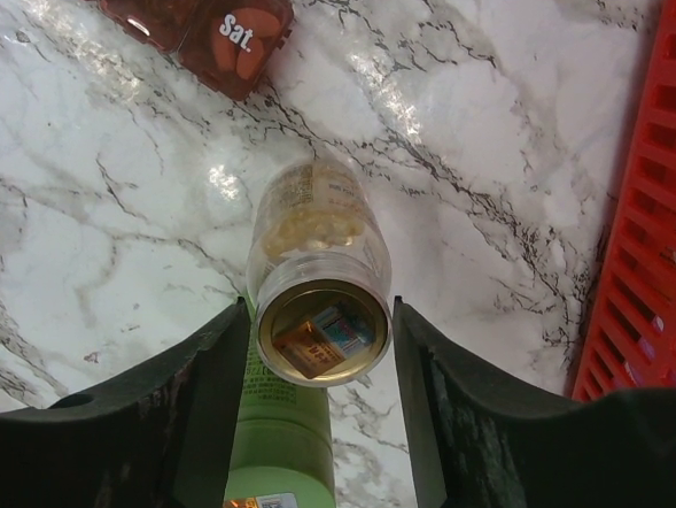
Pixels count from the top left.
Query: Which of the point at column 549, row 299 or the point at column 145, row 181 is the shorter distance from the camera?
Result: the point at column 145, row 181
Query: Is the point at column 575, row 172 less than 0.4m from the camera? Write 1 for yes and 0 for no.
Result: 1
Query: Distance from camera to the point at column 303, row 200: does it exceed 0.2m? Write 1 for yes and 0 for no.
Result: 0
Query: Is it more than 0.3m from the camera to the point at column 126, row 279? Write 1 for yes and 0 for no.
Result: 0
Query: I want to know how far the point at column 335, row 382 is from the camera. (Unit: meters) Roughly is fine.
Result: 0.14m
